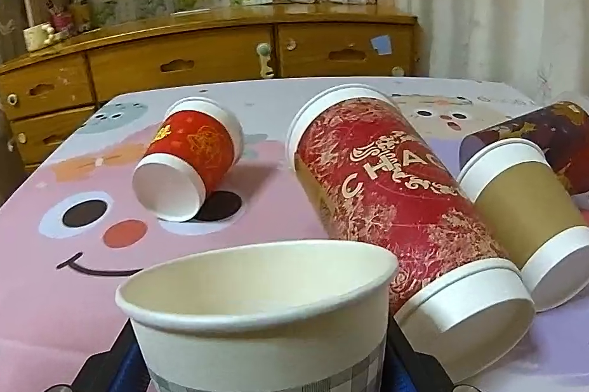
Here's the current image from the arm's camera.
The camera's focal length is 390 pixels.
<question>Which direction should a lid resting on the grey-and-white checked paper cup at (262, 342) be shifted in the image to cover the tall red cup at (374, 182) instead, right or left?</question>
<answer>Right.</answer>
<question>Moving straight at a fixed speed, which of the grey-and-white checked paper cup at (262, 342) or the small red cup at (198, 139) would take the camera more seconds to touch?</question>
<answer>The small red cup.</answer>
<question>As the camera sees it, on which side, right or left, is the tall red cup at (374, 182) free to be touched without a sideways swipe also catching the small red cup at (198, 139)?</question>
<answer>Right.</answer>
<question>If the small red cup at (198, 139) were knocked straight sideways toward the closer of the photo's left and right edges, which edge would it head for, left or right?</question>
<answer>Left.</answer>
